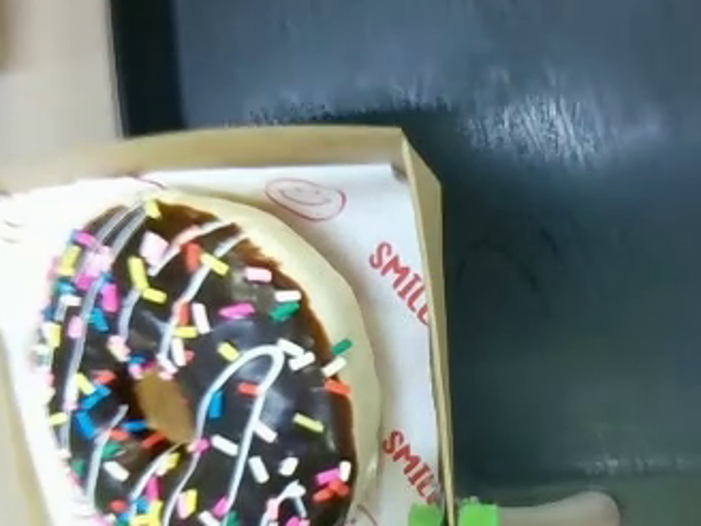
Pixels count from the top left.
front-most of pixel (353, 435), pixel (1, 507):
pixel (353, 435)
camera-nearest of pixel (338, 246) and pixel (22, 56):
pixel (338, 246)
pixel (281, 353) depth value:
14.1 cm
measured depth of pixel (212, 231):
14.6 cm
